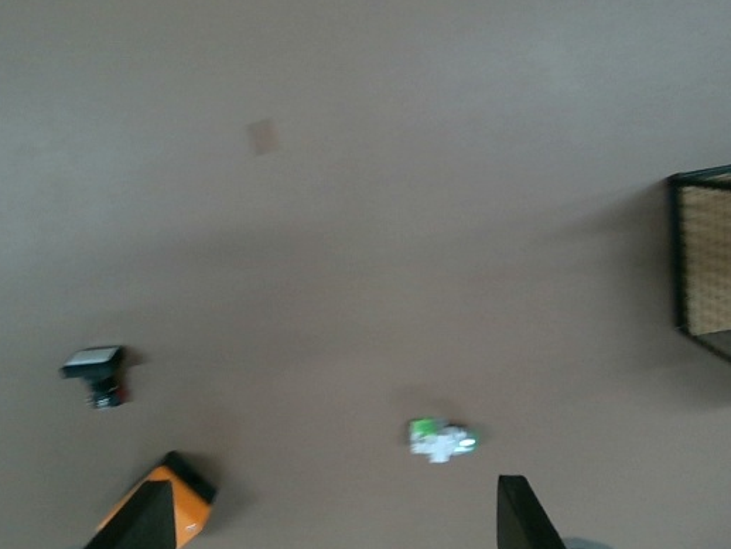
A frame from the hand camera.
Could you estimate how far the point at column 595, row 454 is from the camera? Close to 57.7cm.
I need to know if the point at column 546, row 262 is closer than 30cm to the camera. nope
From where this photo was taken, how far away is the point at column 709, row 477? 58.1cm or so.
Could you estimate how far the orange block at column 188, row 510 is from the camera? About 53.8cm.
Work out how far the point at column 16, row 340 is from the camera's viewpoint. The depth is 56.1cm.
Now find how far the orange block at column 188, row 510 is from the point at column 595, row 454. About 42.5cm, straight-line.
